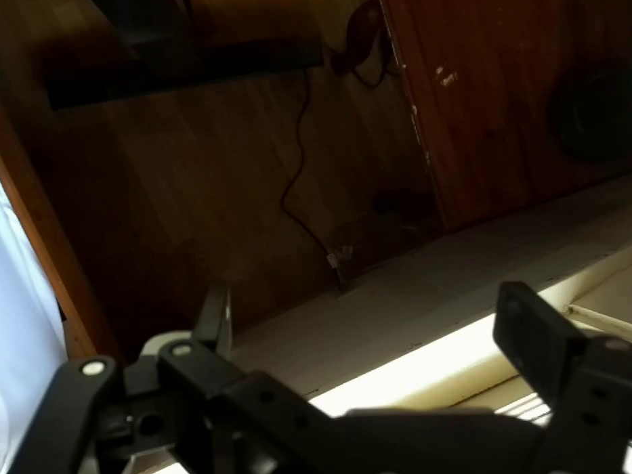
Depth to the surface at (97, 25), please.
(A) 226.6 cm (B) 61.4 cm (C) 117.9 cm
C
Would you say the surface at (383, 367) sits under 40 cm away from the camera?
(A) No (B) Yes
A
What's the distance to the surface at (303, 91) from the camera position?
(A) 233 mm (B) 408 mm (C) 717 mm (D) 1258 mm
D
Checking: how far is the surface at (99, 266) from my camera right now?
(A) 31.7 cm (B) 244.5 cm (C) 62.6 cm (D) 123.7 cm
D
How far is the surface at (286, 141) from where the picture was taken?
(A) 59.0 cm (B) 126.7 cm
B
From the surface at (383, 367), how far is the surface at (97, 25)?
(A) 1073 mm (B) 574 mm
A
